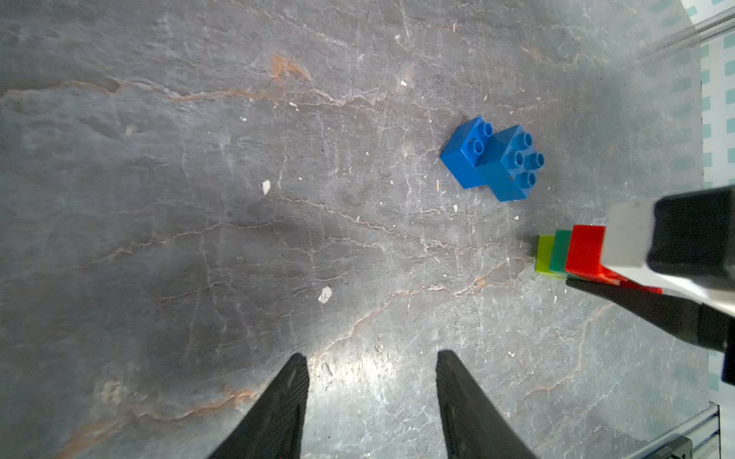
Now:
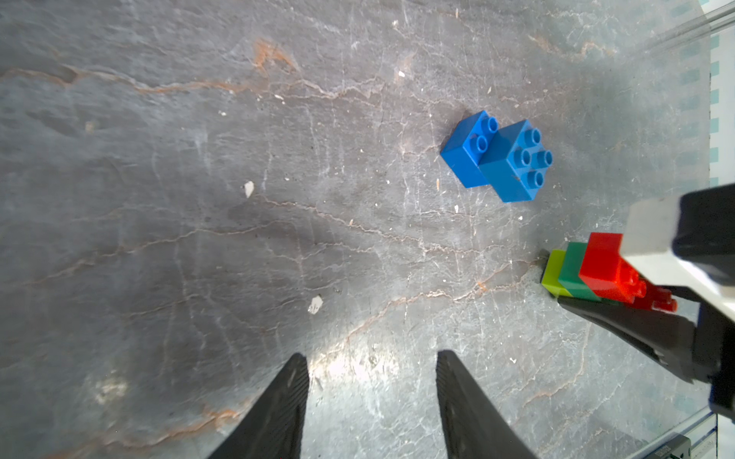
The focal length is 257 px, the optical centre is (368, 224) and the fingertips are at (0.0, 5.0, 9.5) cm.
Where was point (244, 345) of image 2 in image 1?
[261, 330]
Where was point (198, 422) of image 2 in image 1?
[220, 400]
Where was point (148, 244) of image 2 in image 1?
[178, 236]
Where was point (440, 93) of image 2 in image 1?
[439, 101]
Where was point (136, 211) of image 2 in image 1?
[167, 205]
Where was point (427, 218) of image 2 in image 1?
[428, 216]
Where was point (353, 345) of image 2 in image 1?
[359, 334]
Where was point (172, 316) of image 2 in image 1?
[197, 301]
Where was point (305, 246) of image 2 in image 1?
[316, 240]
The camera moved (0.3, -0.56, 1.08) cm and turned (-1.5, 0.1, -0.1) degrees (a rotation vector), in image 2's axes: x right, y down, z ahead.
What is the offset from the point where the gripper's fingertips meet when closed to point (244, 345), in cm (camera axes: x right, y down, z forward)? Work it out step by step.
In image 1: (261, 330)
Lens distortion: small
Corrected for the turn = (261, 330) rotated by (1.5, -0.1, 0.1) degrees = (261, 322)
Disparity in y = 322 - 345 = -23 px
Pixels from centre = 322 - 224 = 98 px
Depth = (focal length · move down - pixels from centre · move ahead) / disparity = (257 · (-0.56) - 98 · 1.08) / (-23) = (-143.92 - 105.84) / (-23) = -249.76 / (-23) = 10.9 cm
Right of the camera ≈ -5.3 cm
Down from the camera ≈ 4.8 cm
Offset = (right, down, depth) - fingertips = (-5.3, 4.8, 10.9) - (0.0, 5.0, 9.5) = (-5.3, -0.2, 1.4) cm
Between the fingers? no
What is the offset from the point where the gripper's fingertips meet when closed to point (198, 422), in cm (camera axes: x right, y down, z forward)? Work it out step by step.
In image 1: (220, 400)
Lens distortion: small
Corrected for the turn = (220, 400) rotated by (1.5, -0.1, 0.1) degrees = (222, 390)
Disparity in y = 390 - 422 = -32 px
Pixels from centre = 390 - 224 = 166 px
Depth = (focal length · move down - pixels from centre · move ahead) / disparity = (257 · (-0.56) - 166 · 1.08) / (-32) = (-143.92 - 179.28) / (-32) = -323.2 / (-32) = 10.1 cm
Right of the camera ≈ -6.7 cm
Down from the camera ≈ 7.3 cm
Offset = (right, down, depth) - fingertips = (-6.7, 7.3, 10.1) - (0.0, 5.0, 9.5) = (-6.7, 2.3, 0.6) cm
Between the fingers? no
